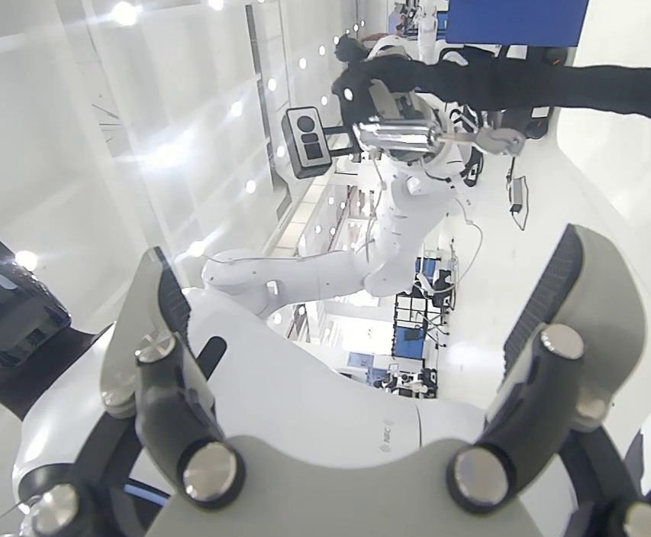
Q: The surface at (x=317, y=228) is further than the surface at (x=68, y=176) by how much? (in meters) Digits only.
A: 3.08
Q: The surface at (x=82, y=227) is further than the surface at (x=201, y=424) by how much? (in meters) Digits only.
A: 3.17
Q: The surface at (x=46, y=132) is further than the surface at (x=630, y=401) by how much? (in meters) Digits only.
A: 1.70
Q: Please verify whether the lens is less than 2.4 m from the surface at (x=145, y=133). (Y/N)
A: N
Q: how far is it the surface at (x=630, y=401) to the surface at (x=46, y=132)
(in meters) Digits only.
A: 4.04
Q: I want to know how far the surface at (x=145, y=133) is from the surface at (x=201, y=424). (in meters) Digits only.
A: 4.27
